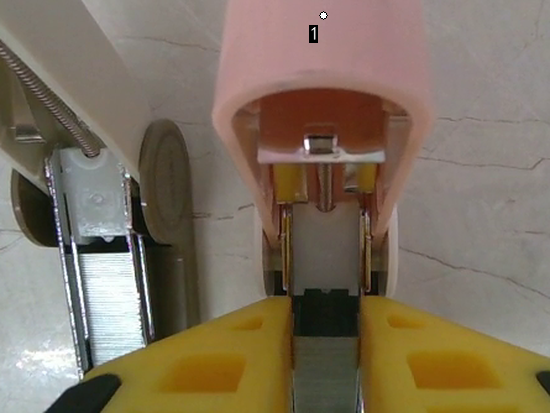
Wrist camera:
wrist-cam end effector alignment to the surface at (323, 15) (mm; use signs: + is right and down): -1, -64
